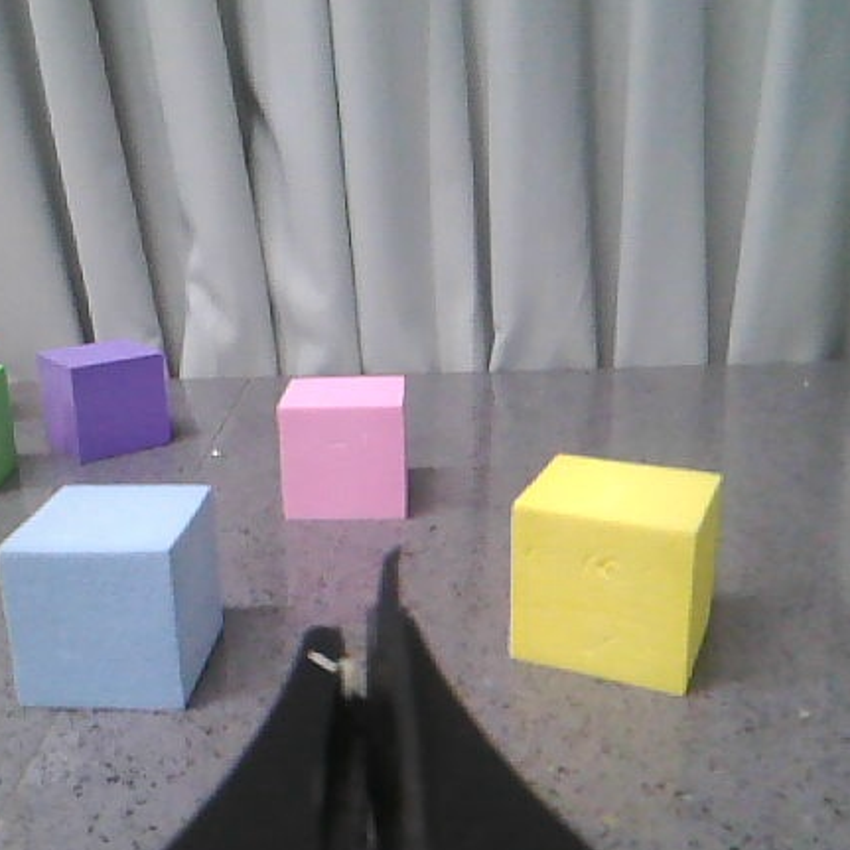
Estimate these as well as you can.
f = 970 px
(1) How big is the sideways gap from the hand to the yellow cube near [616, 541], and which way (centimeters)?
Solution: right: 8.6 centimeters
(2) how much further does the gripper need to advance to be level with the yellow cube near [616, 541]
(Unit: centimeters)
Solution: 19.4 centimeters
